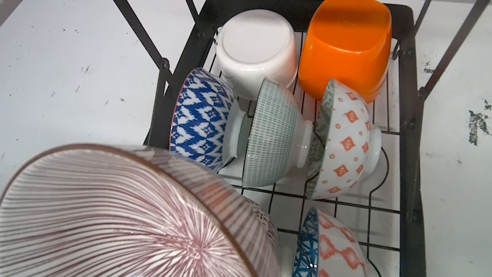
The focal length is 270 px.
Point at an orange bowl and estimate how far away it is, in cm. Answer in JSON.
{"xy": [347, 44], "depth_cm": 28.4}
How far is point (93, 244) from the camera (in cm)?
12.0
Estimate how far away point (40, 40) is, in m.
0.484
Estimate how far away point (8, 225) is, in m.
0.098
